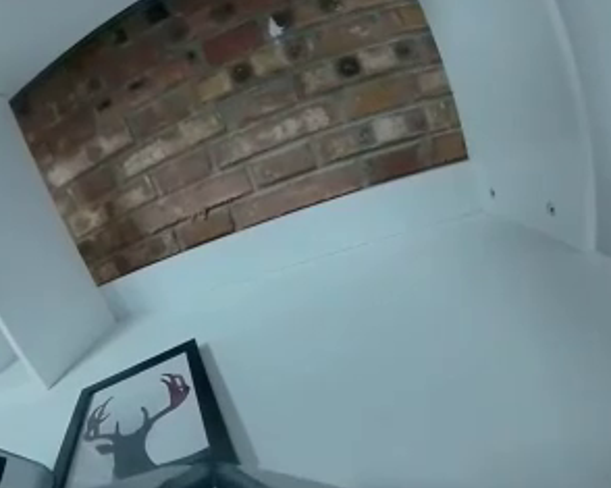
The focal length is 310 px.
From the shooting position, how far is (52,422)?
0.784 feet

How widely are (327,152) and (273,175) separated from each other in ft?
0.335

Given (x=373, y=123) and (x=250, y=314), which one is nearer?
(x=250, y=314)

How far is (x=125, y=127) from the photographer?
530 mm

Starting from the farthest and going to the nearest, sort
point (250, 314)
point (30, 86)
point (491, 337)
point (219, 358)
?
point (30, 86)
point (250, 314)
point (219, 358)
point (491, 337)

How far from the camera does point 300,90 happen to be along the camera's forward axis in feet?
1.780

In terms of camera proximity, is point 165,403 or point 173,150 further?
point 173,150

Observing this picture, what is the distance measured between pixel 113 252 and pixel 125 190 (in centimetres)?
13.9

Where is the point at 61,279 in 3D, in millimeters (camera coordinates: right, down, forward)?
(-404, 44, 424)

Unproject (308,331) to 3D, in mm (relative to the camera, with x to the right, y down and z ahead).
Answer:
(5, 85, 305)

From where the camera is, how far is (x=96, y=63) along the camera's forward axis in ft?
1.623

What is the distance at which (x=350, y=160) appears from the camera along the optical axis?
57.6cm

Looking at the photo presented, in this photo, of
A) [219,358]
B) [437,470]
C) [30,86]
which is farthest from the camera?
[30,86]

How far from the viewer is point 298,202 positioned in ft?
1.923

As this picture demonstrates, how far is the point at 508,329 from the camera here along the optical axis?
0.749ft

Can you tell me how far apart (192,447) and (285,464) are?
0.068 meters

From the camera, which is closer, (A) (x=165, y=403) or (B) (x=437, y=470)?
(B) (x=437, y=470)

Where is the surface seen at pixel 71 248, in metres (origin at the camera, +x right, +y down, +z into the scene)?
(-0.418, -0.010, 0.474)

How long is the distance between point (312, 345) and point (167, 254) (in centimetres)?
43.0

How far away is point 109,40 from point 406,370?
695 millimetres

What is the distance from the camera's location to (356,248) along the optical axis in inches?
19.81

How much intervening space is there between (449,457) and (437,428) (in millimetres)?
21

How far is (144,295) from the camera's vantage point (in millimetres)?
522
